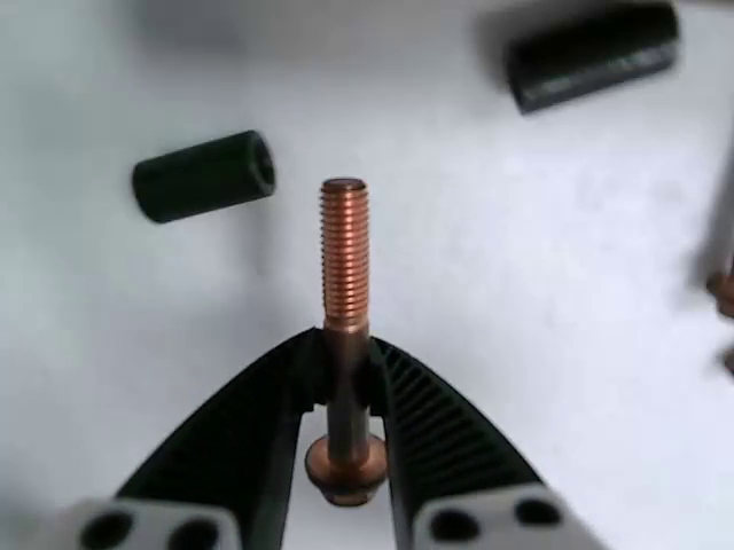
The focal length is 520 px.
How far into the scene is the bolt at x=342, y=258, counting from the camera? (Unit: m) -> From the lens, the bolt at x=342, y=258 is about 0.112 metres away.
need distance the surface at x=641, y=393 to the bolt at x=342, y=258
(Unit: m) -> The bolt at x=342, y=258 lies at a distance from the surface at x=641, y=393 of about 0.131 metres.
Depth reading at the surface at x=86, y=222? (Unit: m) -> The distance from the camera to the surface at x=86, y=222 is 0.161 metres.
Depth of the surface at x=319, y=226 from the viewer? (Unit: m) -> Along the camera's viewing axis, the surface at x=319, y=226 is 0.158 metres out.
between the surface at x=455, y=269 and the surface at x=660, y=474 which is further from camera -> Between the surface at x=455, y=269 and the surface at x=660, y=474, the greater distance from the camera belongs to the surface at x=660, y=474.
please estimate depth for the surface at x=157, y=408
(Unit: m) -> The surface at x=157, y=408 is at a depth of 0.197 metres.
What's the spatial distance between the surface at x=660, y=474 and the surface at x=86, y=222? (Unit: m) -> The segment joining the surface at x=660, y=474 and the surface at x=86, y=222 has a length of 0.224 metres.
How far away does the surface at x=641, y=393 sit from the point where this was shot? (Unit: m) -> Relative to the camera, the surface at x=641, y=393 sits at a depth of 0.181 metres.
